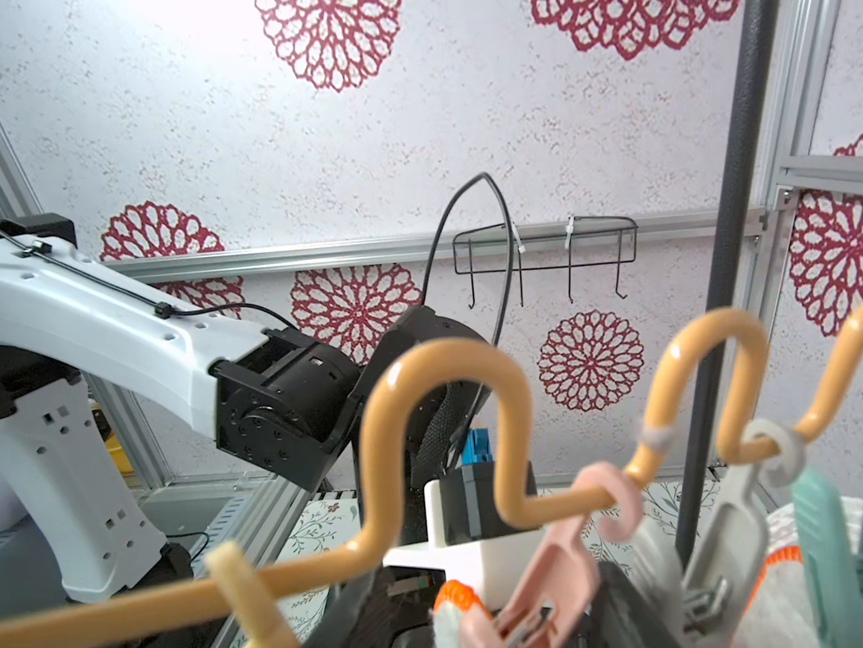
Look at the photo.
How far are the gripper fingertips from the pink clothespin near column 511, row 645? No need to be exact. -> about 2 centimetres
